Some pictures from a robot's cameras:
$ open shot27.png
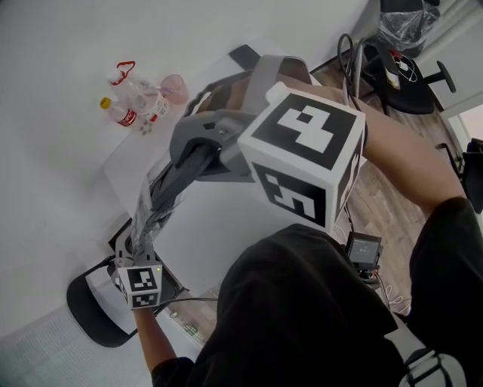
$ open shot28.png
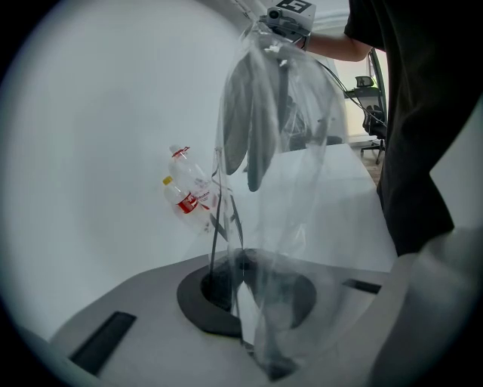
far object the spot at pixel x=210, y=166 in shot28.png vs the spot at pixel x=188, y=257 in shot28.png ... spot at pixel x=210, y=166 in shot28.png
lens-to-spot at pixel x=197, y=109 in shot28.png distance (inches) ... 16
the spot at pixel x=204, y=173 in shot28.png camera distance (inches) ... 17
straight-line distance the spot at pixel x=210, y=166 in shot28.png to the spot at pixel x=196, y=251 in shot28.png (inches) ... 13
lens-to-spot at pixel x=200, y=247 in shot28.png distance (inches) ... 14
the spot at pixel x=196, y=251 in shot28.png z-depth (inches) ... 14
